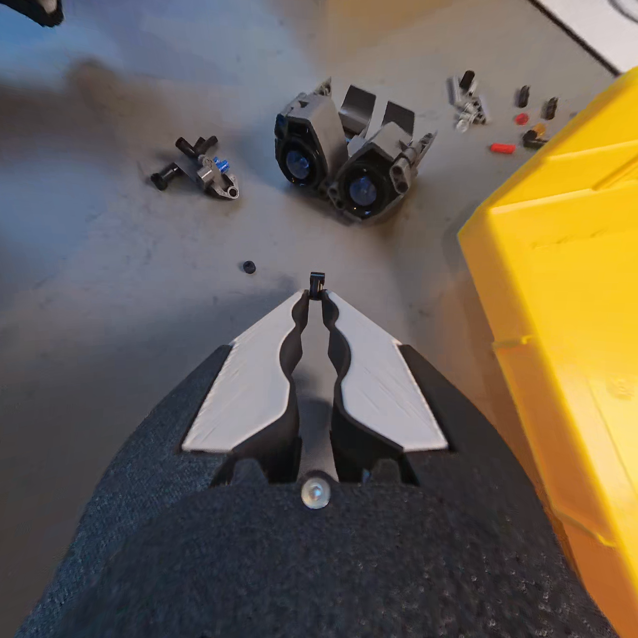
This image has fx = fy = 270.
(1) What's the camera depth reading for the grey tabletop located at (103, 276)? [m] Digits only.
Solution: 0.172
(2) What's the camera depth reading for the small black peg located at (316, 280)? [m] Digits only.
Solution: 0.149
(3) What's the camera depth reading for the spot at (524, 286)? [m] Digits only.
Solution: 0.115
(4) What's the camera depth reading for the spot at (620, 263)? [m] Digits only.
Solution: 0.169
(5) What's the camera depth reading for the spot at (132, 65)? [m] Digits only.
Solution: 0.210
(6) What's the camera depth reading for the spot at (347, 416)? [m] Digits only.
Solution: 0.071
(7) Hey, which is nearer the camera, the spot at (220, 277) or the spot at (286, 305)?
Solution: spot at (286, 305)
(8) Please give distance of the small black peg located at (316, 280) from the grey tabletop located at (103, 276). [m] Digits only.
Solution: 0.139
